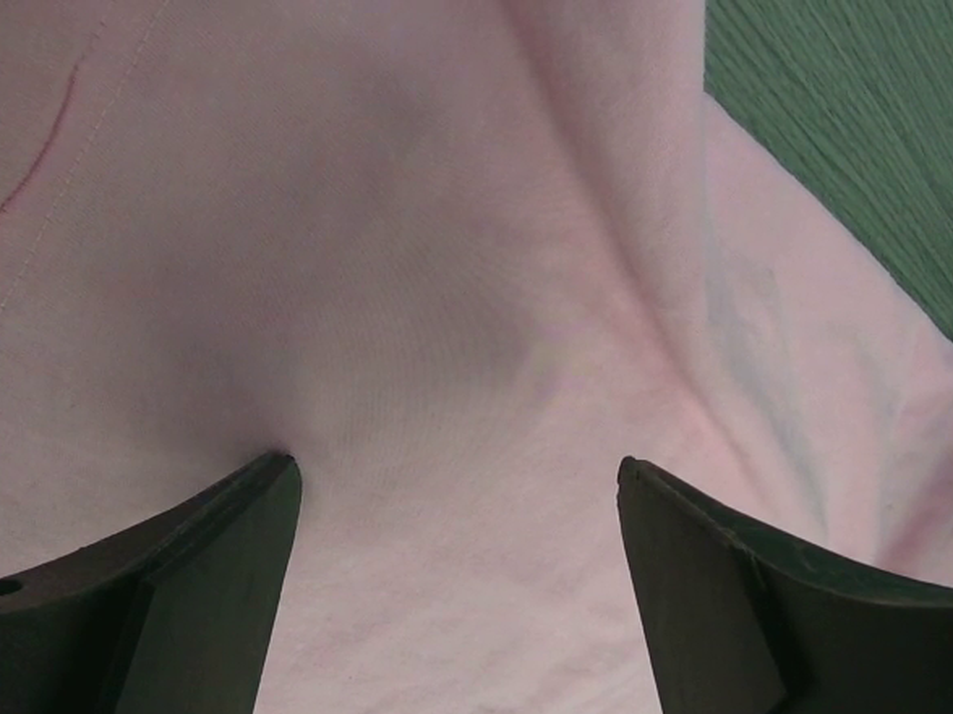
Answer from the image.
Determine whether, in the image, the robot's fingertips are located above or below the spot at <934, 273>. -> below
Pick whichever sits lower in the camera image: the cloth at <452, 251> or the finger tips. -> the finger tips
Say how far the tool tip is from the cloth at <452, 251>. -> 5.2 cm
